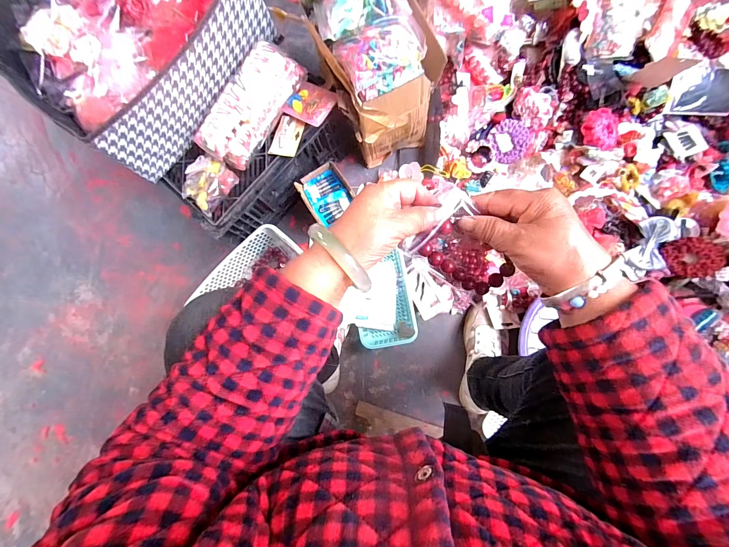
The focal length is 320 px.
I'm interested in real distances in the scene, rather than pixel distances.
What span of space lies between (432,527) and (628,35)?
1.014 meters

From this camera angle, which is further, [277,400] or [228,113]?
[228,113]

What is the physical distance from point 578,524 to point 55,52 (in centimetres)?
89.4

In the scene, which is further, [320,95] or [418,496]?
[320,95]

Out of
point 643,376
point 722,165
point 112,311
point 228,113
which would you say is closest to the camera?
point 643,376

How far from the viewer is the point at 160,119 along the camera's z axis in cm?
54.8

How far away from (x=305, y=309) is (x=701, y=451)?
27.8 centimetres

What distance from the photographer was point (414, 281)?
0.730 m

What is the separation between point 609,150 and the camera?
715mm

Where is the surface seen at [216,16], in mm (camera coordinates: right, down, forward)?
(-233, -405, 501)

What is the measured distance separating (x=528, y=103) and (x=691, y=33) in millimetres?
452

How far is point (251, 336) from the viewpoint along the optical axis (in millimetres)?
249

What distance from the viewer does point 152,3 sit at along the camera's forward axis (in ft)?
1.704

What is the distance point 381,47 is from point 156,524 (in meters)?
0.643

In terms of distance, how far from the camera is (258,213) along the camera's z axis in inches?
28.84

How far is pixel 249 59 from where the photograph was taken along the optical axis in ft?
1.903

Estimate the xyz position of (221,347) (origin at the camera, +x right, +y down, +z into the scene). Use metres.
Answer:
(-0.114, 0.059, 0.252)

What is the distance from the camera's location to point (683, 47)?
74.3 centimetres

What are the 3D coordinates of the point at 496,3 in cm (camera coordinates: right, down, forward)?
(30.4, -62.2, 73.1)

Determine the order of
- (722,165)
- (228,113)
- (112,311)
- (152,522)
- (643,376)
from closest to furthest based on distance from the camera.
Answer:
(152,522) < (643,376) < (228,113) < (722,165) < (112,311)

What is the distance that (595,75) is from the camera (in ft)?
2.346

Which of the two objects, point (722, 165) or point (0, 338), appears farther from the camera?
point (0, 338)

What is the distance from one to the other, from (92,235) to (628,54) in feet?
4.697
